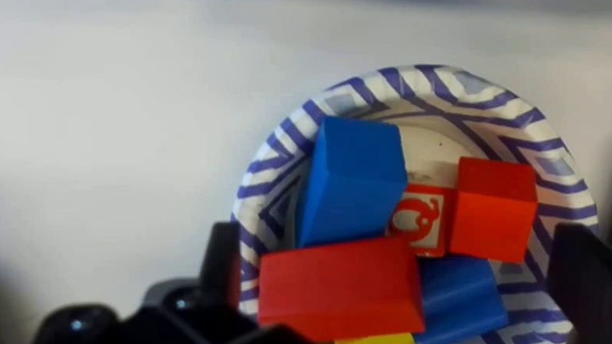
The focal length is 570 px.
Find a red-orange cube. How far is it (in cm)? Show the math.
Pixel: (497, 190)
Opposite edges: (487, 258), (501, 162)
Apparent span = sqrt((501 - 487)^2 + (258 - 162)^2) = 97 px
True span: about 4.1 cm
Distance = focal length * true span / apparent span = 570 * 4.1 / 97 = 24.1 cm
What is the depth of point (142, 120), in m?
0.255
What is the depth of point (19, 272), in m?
0.271
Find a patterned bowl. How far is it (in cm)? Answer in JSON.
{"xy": [441, 104], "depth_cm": 23.4}
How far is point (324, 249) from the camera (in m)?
0.228
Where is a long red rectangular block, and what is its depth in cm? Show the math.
Pixel: (337, 288)
Opposite edges: (333, 245), (343, 338)
Apparent span = sqrt((343 - 333)^2 + (338 - 245)^2) = 94 px
True span: about 3.7 cm
Distance = focal length * true span / apparent span = 570 * 3.7 / 94 = 22.4 cm
